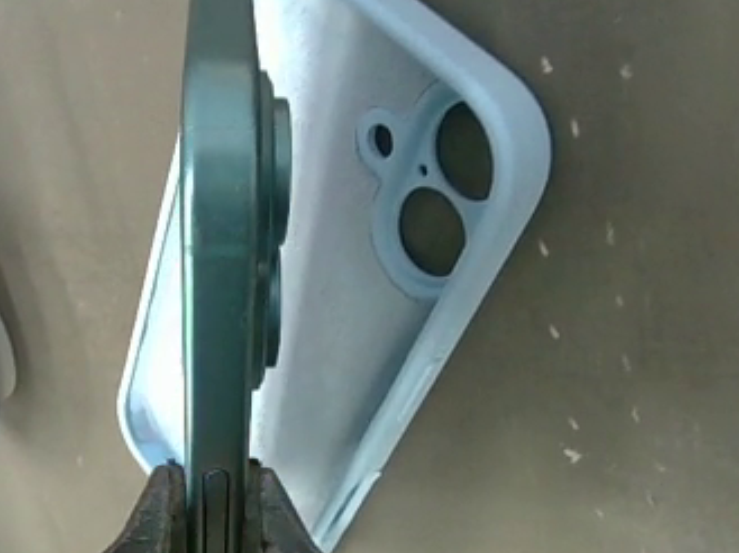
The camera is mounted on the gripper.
<question>Estimate how far from the lens point (221, 410) is. (in m)</question>
<answer>About 0.098 meters.</answer>
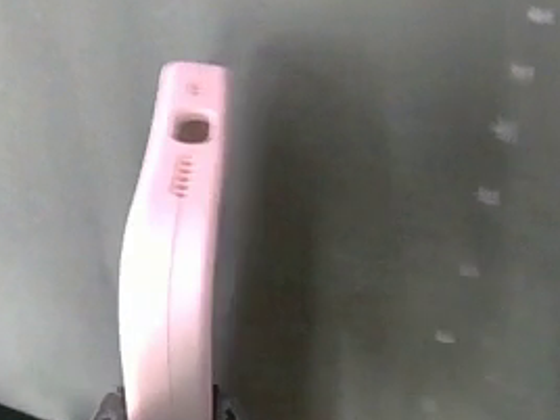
<question>Estimate how far from the lens point (318, 393) is. (in m)</question>
<answer>About 0.176 meters.</answer>
